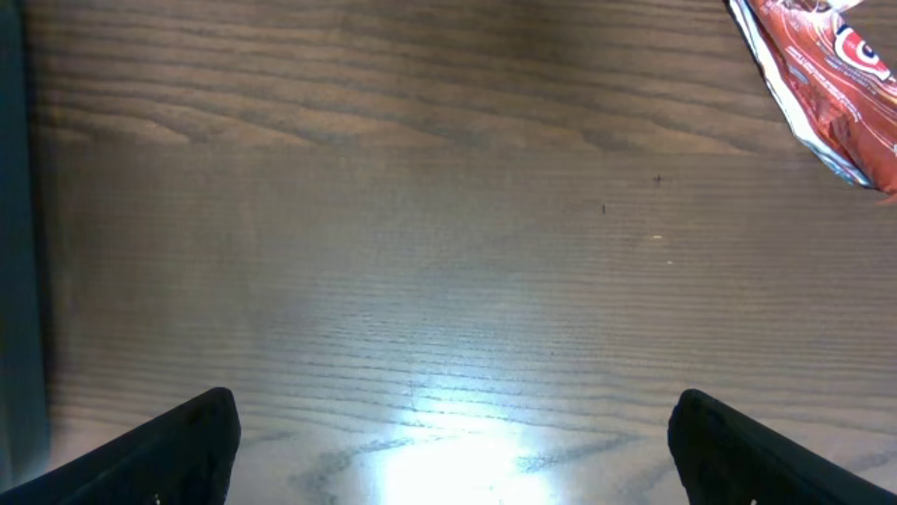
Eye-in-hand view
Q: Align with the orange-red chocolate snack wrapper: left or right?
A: right
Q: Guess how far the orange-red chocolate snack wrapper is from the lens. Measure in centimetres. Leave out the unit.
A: 27.1
